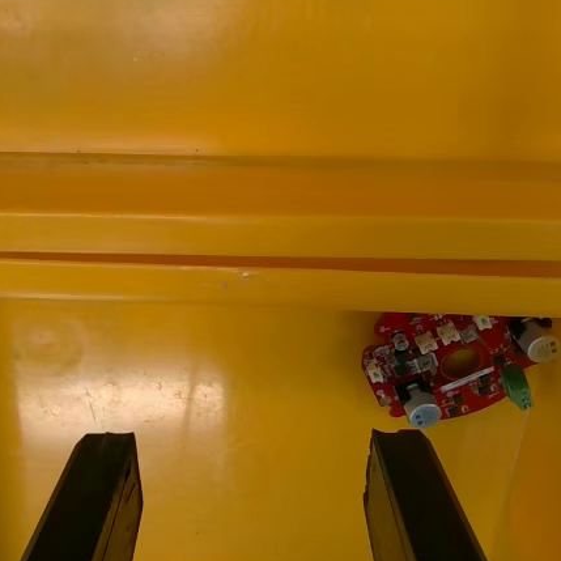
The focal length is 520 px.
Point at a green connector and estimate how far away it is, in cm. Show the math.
Location: (514, 379)
Opposite edges: (508, 364), (524, 410)
Apparent span = sqrt((524 - 508)**2 + (410 - 364)**2) = 49 px
Real span ~ 2.2 cm
Depth = focal length * real span / apparent span = 520 * 2.2 / 49 = 23.3 cm
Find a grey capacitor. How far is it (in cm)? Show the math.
Location: (420, 408)
Opposite edges: (406, 412), (434, 398)
Apparent span = sqrt((434 - 406)**2 + (412 - 398)**2) = 31 px
Real span ~ 1.5 cm
Depth = focal length * real span / apparent span = 520 * 1.5 / 31 = 25.2 cm
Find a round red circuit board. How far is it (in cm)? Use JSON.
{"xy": [464, 365], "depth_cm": 25.7}
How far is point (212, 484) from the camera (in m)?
0.287
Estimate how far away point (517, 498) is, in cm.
28.4
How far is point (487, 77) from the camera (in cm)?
21.9
